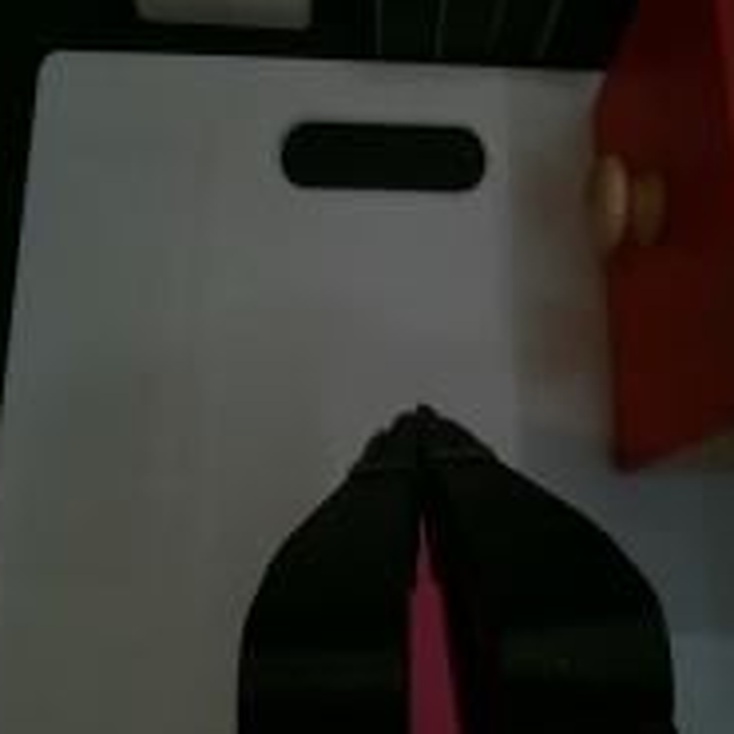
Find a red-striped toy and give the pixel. The camera can't see the red-striped toy from here.
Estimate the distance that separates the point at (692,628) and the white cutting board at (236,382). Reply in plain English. About 19 centimeters, straight-line.
